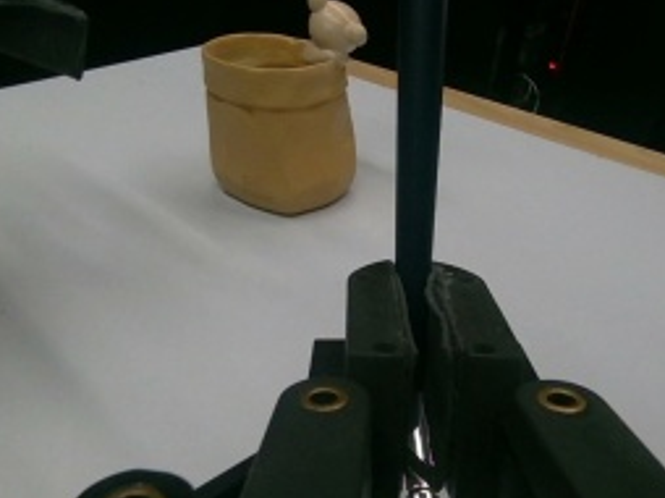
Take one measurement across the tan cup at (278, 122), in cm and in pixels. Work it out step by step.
Real size ≈ 7.4 cm
Edges: (211, 128), (349, 117)
Size in pixels = √((349 - 211)² + (128 - 117)²) = 138 px
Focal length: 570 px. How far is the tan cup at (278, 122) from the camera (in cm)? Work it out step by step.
Distance from the camera = focal length · real size / size in pixels = 570 · 7.4 / 138 = 30.6 cm
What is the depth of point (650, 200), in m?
0.352
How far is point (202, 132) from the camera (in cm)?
40.4
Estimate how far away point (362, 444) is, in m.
0.063
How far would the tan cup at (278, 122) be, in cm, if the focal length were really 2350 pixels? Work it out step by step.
Distance from the camera = focal length · real size / size in pixels = 2350 · 7.4 / 138 = 126.0 cm
